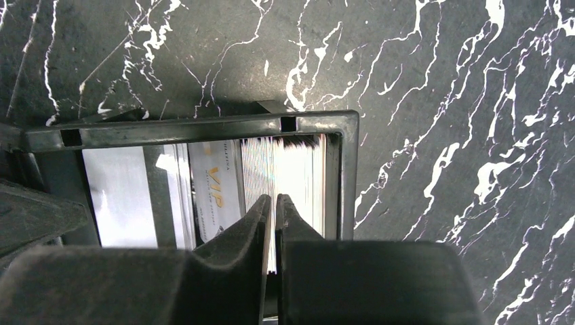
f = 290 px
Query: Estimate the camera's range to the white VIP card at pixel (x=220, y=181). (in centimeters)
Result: Roughly 18.8 centimeters
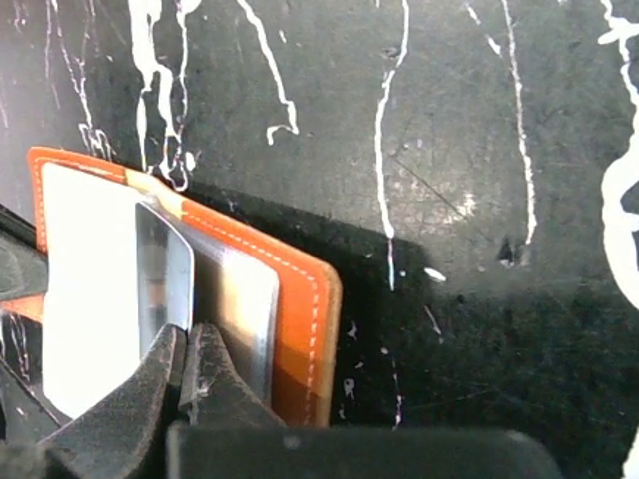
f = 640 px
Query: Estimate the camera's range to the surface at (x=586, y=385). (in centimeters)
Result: Roughly 10.2 centimeters
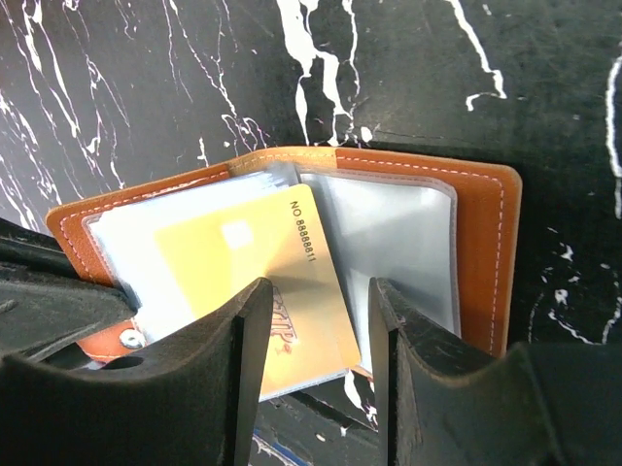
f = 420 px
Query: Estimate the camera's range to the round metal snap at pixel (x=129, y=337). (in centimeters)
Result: Roughly 16.1 centimeters
